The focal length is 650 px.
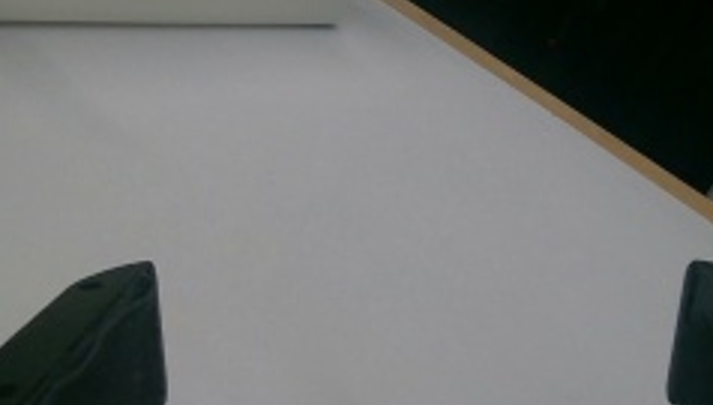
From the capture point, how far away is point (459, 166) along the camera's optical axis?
371 mm

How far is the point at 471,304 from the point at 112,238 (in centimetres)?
14.5

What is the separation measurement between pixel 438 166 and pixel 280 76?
0.349 feet

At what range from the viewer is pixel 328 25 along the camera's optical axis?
0.478 m

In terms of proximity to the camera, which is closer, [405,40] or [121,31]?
[121,31]

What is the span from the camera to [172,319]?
212 mm

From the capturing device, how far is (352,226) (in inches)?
11.38

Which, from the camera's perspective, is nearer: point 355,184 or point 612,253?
point 355,184

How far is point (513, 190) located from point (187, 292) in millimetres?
211

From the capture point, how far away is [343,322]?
0.781 feet

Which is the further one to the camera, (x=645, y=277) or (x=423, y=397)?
(x=645, y=277)

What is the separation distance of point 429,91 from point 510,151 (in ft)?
0.236

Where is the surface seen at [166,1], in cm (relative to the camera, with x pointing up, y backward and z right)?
(11.1, -37.2, -10.6)

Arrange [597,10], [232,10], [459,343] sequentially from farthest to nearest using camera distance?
[597,10] → [232,10] → [459,343]

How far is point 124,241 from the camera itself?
234mm

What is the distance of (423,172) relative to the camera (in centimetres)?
35.0

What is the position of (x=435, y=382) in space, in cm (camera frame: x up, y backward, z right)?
(-6.4, -22.8, 2.8)

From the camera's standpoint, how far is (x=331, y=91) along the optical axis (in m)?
0.393

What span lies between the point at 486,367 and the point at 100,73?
228 millimetres

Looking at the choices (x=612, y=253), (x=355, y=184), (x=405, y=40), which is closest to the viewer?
(x=355, y=184)

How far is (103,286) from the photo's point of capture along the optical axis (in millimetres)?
86

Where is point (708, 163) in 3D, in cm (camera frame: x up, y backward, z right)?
(9.8, -166.4, 89.7)

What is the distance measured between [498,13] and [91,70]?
1.434 metres
